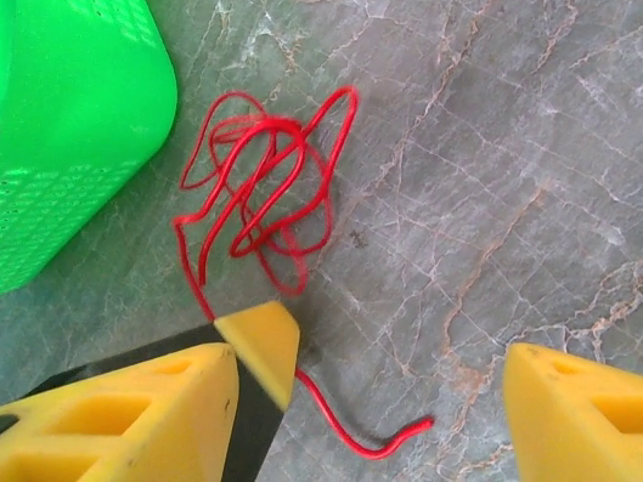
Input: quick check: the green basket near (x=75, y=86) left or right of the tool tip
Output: Hmm, left.
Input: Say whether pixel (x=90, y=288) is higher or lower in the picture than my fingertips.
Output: In the picture, pixel (x=90, y=288) appears higher than the fingertips.
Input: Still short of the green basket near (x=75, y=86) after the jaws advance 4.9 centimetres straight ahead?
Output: yes
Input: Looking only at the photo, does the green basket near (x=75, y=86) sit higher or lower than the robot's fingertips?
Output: The green basket near (x=75, y=86) is higher in the photo.
